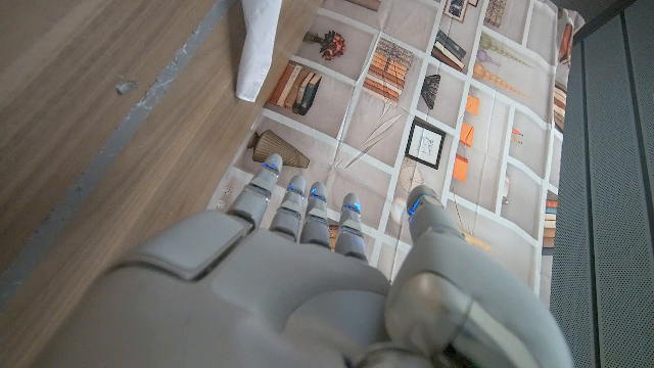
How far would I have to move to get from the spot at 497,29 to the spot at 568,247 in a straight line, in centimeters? 113.8 centimeters
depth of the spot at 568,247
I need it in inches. 47.2 inches
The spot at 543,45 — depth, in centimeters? 77.8 centimeters
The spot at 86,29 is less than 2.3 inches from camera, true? no
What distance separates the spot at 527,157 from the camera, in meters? 0.660 meters
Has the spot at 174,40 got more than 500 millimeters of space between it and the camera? no
